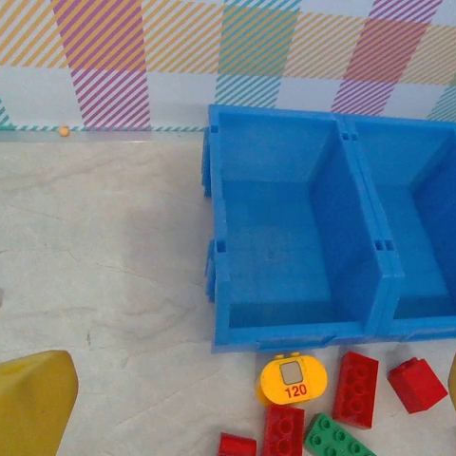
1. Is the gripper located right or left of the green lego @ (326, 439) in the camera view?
left
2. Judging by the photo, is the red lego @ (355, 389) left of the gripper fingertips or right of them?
right
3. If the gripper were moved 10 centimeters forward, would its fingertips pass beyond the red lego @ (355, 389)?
no
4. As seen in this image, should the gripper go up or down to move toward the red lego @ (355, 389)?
down
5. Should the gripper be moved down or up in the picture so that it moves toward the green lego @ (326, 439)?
down
